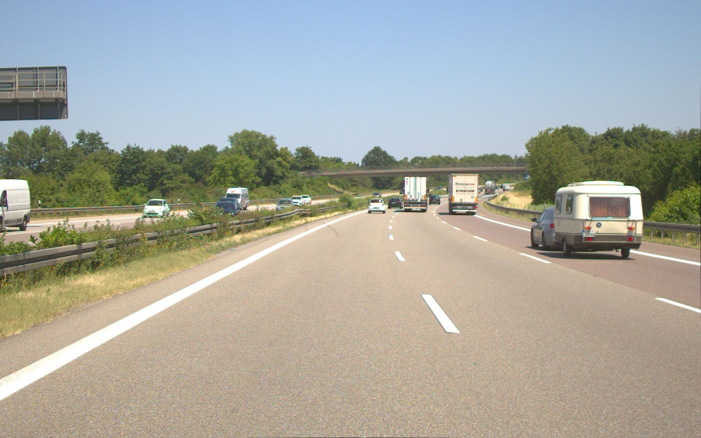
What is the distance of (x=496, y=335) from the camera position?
14.4 metres

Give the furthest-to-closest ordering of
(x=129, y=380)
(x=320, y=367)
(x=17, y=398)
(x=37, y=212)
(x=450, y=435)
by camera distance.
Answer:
(x=37, y=212)
(x=320, y=367)
(x=129, y=380)
(x=17, y=398)
(x=450, y=435)

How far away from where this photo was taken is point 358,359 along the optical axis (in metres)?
12.0

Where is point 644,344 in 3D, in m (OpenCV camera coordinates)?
(3.26, 1.42, 13.77)

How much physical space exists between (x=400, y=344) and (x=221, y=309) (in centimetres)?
462

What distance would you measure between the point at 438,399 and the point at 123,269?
15.7 m

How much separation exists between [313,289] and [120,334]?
7.04 meters

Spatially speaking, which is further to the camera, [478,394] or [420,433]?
[478,394]

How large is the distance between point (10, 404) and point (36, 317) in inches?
259

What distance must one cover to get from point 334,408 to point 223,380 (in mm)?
1699

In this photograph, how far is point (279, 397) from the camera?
31.6 feet

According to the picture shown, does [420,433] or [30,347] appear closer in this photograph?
[420,433]

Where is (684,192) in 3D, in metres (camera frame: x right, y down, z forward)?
(16.24, -1.05, 60.46)

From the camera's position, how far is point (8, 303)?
52.6 feet

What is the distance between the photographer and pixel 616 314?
17438 mm

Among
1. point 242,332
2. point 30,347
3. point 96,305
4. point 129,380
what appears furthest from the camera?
point 96,305

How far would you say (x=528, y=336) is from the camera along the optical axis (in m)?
14.3

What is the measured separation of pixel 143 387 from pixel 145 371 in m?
1.02

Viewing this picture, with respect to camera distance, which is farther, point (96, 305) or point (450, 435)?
point (96, 305)

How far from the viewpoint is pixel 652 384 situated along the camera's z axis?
34.7ft

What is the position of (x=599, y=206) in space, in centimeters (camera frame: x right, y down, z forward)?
(667, -22, 3325)

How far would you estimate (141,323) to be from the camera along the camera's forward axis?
613 inches

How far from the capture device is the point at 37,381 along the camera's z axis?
34.3 feet
